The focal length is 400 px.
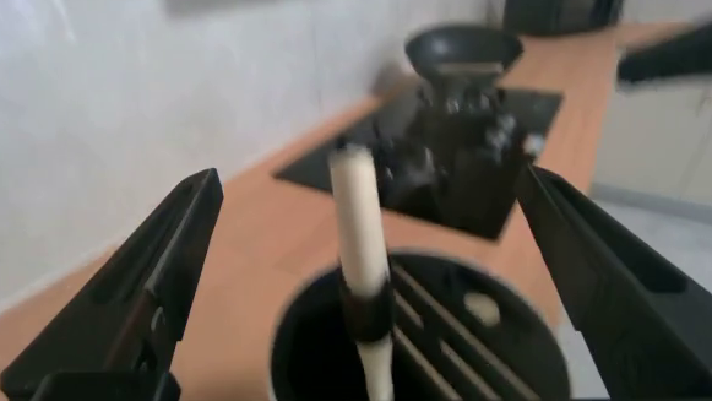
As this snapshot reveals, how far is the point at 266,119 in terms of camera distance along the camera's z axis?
35.04 inches

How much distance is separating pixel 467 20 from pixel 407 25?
0.49 m

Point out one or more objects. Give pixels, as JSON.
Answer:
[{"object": "white-handled utensil", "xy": [360, 243]}]

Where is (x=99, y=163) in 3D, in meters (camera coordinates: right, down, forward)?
(-0.385, -0.055, 0.581)

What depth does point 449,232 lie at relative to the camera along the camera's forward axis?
2.091ft

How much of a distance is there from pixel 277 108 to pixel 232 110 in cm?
14.3

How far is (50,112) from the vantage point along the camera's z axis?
0.51m

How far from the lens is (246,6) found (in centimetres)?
75.3

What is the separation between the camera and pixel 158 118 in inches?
25.57

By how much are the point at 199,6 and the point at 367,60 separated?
0.59 m

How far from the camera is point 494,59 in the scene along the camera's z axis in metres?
1.07

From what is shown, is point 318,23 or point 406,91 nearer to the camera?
point 318,23

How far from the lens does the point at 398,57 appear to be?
4.264 ft

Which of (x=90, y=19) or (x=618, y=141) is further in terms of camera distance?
(x=618, y=141)

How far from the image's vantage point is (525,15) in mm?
1751

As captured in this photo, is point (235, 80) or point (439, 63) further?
point (439, 63)

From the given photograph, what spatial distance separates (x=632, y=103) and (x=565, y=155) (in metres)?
1.04

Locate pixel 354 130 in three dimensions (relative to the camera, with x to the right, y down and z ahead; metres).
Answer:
(-0.004, -0.176, 1.005)
